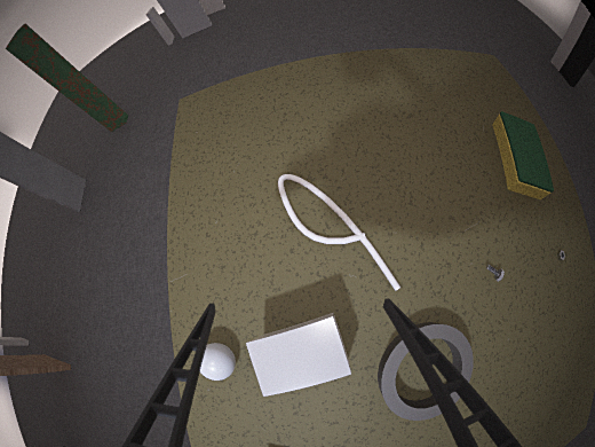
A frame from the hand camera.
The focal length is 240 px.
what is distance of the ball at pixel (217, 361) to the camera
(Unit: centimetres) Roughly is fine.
21 cm
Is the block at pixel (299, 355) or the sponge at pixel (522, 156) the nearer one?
the block
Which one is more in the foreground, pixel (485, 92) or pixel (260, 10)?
pixel (485, 92)
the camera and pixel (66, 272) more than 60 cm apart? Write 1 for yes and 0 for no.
1
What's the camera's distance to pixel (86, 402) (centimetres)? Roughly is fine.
90 cm
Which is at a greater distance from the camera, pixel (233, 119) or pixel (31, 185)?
pixel (31, 185)
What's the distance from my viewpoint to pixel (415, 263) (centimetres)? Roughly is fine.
24 cm
